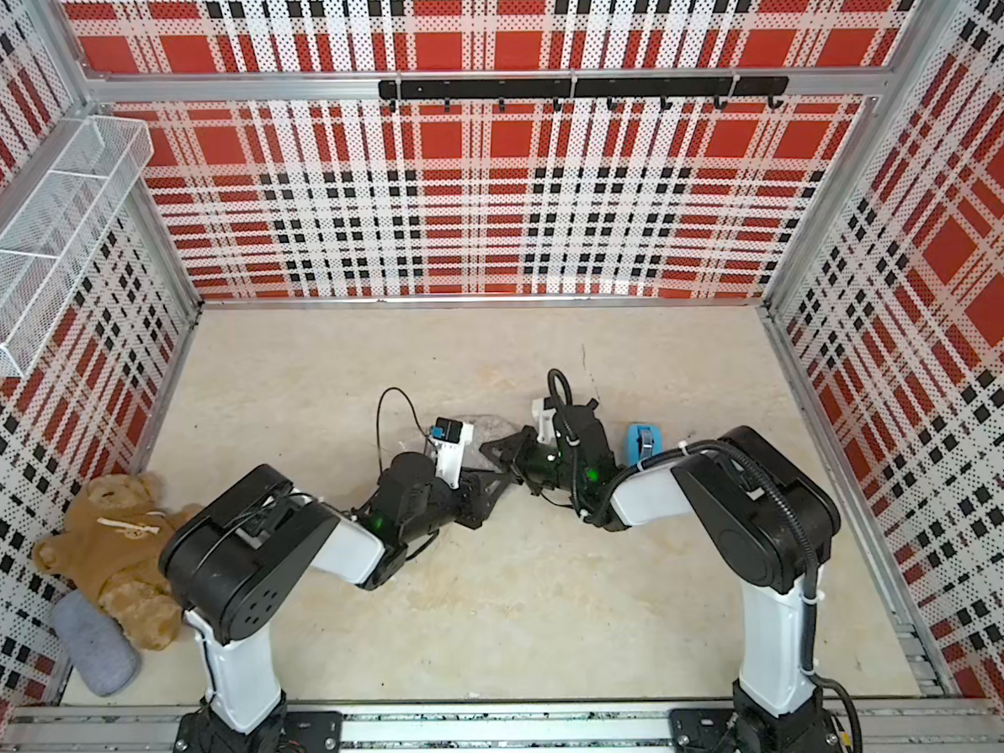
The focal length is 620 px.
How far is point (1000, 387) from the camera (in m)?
0.76
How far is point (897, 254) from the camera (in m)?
0.94
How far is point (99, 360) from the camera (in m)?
0.98
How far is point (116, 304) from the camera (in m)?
1.03
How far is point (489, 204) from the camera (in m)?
1.13
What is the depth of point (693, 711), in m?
0.77
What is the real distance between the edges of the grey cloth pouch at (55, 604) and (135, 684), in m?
0.16
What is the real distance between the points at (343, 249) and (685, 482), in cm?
82.9
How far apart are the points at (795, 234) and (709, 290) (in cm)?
18.5
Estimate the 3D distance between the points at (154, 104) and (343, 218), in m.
0.35
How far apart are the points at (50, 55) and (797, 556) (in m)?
1.10
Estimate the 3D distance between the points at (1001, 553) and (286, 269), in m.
1.20
